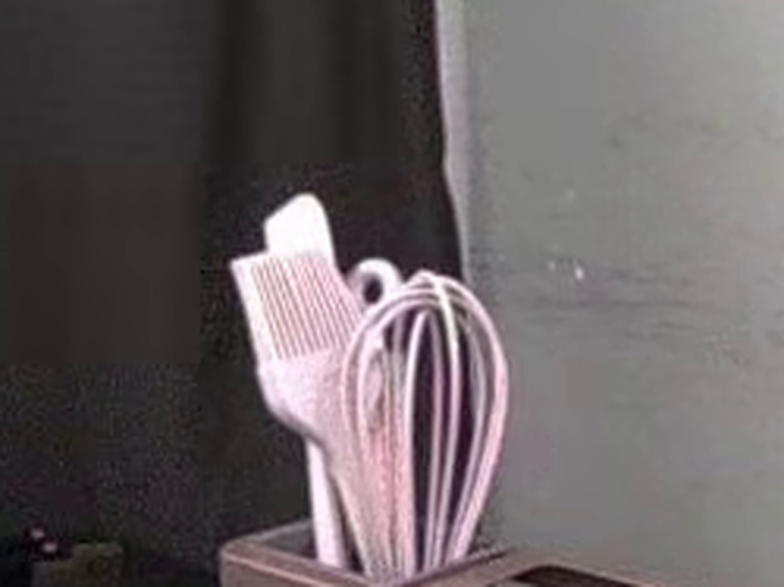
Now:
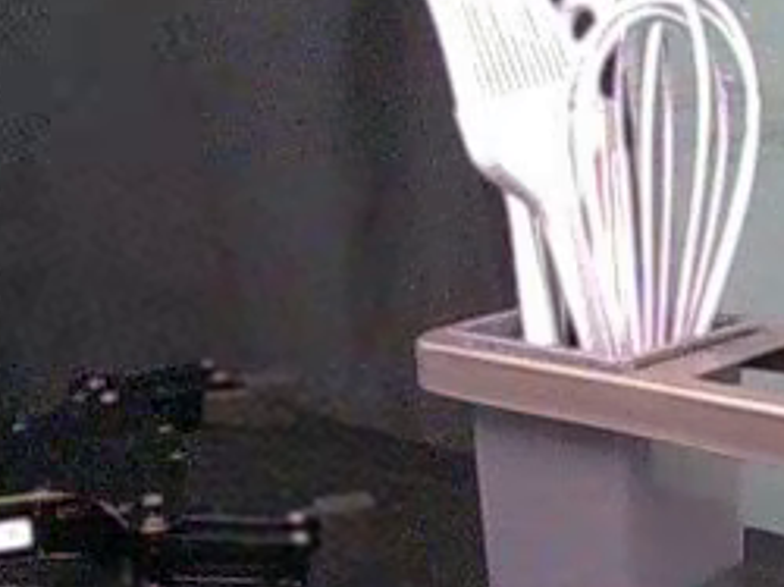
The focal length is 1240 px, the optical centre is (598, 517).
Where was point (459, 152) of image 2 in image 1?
hidden
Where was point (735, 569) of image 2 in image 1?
out of view
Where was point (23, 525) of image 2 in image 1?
out of view
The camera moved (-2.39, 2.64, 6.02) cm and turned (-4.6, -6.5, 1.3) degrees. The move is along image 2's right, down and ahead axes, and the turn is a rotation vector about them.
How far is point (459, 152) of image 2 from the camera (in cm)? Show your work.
Match in image 1: hidden, so can't triangulate
Estimated depth: about 87.5 cm
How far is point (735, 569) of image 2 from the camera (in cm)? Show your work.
Match in image 1: out of view, so can't triangulate
Estimated depth: about 31.8 cm
